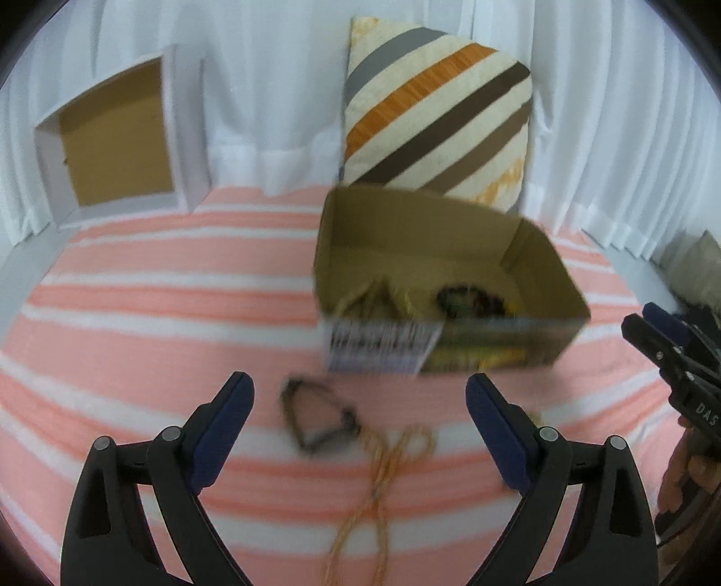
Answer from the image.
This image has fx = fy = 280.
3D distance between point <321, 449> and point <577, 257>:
26 inches
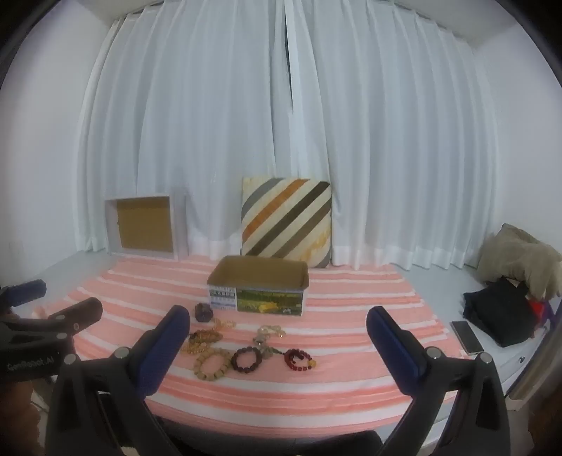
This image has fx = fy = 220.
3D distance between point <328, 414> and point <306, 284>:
15 inches
